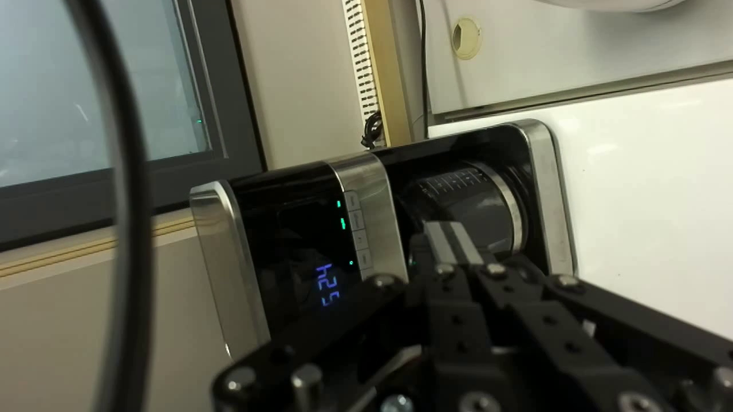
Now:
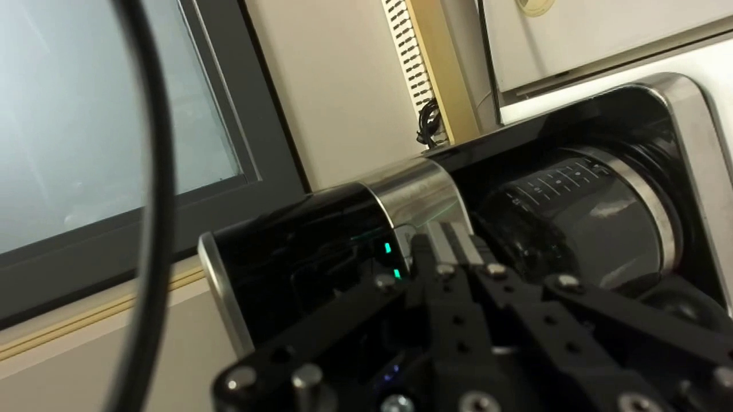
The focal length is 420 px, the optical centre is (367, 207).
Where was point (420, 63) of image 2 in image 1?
[371, 80]
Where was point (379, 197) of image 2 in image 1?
[336, 172]
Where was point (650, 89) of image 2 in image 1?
[520, 129]
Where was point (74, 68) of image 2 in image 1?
[65, 32]
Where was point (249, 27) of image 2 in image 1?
[232, 25]
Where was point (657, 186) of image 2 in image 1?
[517, 194]
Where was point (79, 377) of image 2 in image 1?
[53, 301]
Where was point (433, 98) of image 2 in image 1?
[378, 111]
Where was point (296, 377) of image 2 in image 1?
on the gripper
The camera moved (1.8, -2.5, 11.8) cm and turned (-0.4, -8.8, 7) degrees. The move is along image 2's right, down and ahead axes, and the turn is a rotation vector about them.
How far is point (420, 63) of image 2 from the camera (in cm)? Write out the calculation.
In image 1: (371, 80)
Lens distortion: small
Corrected for the turn = (371, 80) rotated by (0.4, 8.8, -7) degrees = (420, 72)
Disparity in y = 72 - 63 = 9 px, too small to triangulate
Estimated depth ≈ 60.4 cm
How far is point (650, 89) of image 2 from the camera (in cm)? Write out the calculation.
In image 1: (520, 129)
Lens distortion: small
Corrected for the turn = (520, 129) rotated by (0.4, 8.8, -7) degrees = (586, 97)
Disparity in x = 586 - 650 = -64 px
Pixels from centre = 586 - 367 = 219 px
Depth = (focal length · move right - pixels from centre · move ahead) / disparity = (420 · 1.8 - 219 · 11.8) / (-64) = (756 - 2584.2) / (-64) = -1828.2 / (-64) = 28.6 cm
